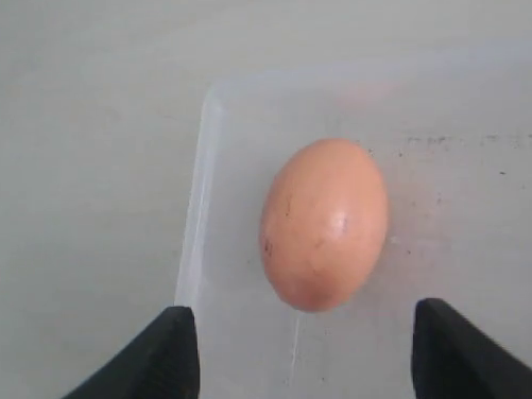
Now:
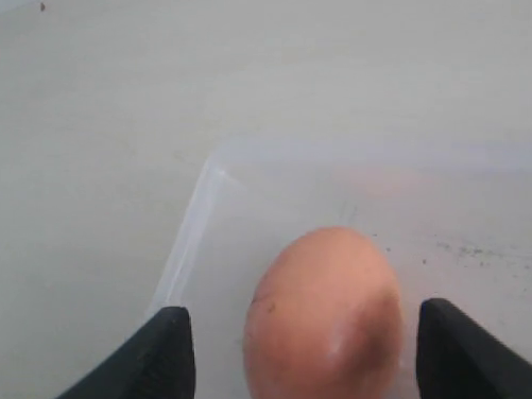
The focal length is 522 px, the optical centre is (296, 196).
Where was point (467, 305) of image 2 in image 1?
[439, 185]
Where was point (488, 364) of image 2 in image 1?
on the gripper
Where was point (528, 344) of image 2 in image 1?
[489, 205]
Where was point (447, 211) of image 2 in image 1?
[412, 111]
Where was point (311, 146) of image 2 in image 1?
[287, 77]
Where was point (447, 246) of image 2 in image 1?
[416, 141]
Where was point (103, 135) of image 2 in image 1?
[91, 101]
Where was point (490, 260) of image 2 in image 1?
[452, 145]
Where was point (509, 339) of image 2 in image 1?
[474, 204]
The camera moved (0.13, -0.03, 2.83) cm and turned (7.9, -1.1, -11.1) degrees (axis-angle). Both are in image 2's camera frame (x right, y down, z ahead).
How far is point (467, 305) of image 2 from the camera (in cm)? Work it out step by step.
Match in image 1: (439, 185)
Lens distortion: small
With the camera's turn undone = (439, 185) rotated by (-7.9, 1.1, 11.1) degrees = (444, 286)
Disparity in x = 444 - 467 = -23 px
Pixels from centre = 444 - 296 = 148 px
Depth = (focal length * move right - pixels from centre * move ahead) / disparity = (522 * 0.13 - 148 * 2.83) / (-23) = (67.86 - 418.84) / (-23) = -350.98 / (-23) = 15.3 cm
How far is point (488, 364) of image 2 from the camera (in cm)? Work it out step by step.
Match in image 1: it moves with the camera, so can't triangulate
Depth ~ 8.7 cm
